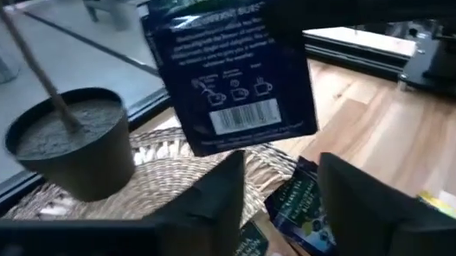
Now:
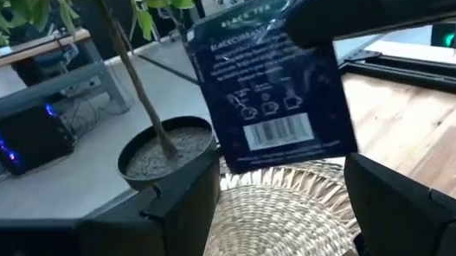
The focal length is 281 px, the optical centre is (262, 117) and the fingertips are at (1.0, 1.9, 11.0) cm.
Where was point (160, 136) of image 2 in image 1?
[60, 110]
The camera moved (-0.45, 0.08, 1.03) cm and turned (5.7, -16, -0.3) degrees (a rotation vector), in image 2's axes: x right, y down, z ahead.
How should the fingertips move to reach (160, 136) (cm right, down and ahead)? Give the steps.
Match in image 1: (60, 110)
Lens distortion: small
Corrected for the turn = (60, 110) rotated by (-5.7, 16, 0.3) degrees = (161, 136)
Parallax in x = 161 - 160 = 1 px, too small to triangulate
Estimated depth: about 32.5 cm
Right of the camera = (x - centre x) * depth / focal length = (160 - 262) * 32.5 / 281 = -11.8 cm
Down from the camera = (y - centre y) * depth / focal length = (136 - 117) * 32.5 / 281 = 2.2 cm
Offset = (right, down, depth) - fingertips = (-11.8, 2.2, 32.5) - (1.0, 1.9, 11.0) = (-12.8, 0.3, 21.5) cm
Would the fingertips close on that exact spot? no
